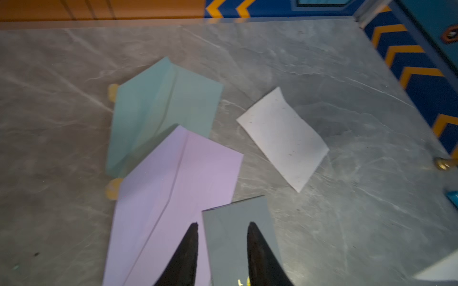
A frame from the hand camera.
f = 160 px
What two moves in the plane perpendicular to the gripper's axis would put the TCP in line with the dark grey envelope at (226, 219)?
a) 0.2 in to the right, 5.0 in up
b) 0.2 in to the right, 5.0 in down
b
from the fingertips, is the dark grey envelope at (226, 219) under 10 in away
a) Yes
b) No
a
